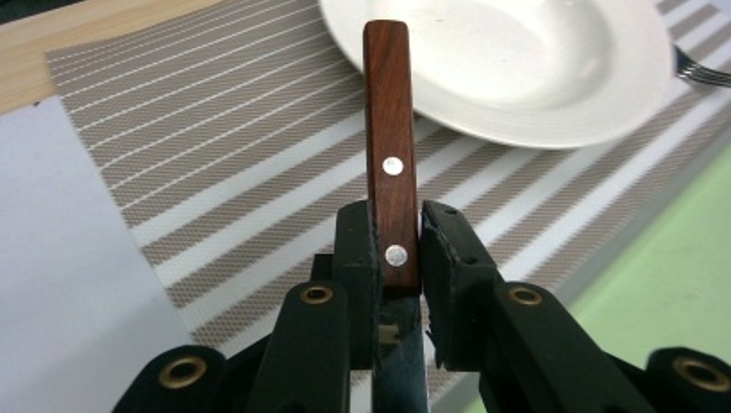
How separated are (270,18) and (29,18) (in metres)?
0.158

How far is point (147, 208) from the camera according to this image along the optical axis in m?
0.180

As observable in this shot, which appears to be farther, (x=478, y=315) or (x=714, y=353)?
(x=714, y=353)

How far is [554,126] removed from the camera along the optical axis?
7.65 inches

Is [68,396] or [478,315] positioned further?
[68,396]

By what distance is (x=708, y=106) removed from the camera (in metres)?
0.261

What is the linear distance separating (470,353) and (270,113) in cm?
17.3

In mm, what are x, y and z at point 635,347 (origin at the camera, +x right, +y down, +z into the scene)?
(124, 65, 177)

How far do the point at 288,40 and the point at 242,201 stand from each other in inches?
4.42

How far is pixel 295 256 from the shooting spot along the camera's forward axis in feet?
0.589

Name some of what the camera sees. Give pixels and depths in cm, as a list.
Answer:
- brown wooden handle (388,129): 10.4 cm

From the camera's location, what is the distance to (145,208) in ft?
0.591

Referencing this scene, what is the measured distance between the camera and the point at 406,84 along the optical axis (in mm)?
108

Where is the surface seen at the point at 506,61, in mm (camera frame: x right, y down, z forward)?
(90, -92, 248)

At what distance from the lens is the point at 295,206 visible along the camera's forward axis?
19.0cm

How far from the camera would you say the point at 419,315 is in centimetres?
9.2

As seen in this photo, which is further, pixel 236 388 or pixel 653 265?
pixel 653 265

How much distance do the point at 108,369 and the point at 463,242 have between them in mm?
150
